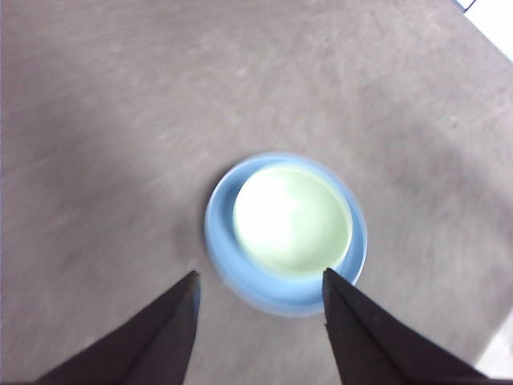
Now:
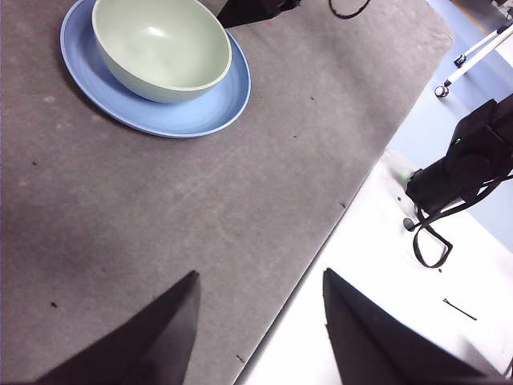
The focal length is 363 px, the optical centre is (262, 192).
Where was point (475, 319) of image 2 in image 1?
out of view
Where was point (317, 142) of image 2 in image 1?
[431, 307]
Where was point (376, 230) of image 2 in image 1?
out of view
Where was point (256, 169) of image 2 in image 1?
hidden
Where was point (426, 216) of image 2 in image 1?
out of view
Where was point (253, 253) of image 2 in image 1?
out of view
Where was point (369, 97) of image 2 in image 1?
[494, 250]
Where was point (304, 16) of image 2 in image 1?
[429, 157]
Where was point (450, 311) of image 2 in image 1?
out of view
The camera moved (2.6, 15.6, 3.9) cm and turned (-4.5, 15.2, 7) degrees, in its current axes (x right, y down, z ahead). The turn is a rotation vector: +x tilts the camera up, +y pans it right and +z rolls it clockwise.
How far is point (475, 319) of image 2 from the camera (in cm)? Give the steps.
Same point in image 1: out of view, so can't triangulate
Estimated depth ≈ 47.4 cm
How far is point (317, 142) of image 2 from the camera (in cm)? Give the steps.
Same point in image 1: (431, 307)
Lens distortion: small
Without the rotation = (431, 307) rotated by (4.5, -15.2, -7) degrees = (332, 255)
Shift in y = 255 - 142 = 113 px
Pixels from centre = 255 - 192 = 63 px
Depth = (focal length · move down - pixels from centre · move ahead) / shift = (363 · 15.6 - 63 · 3.9) / 113 = (5662.8 - 245.7) / 113 = 5417.1 / 113 = 47.9 cm
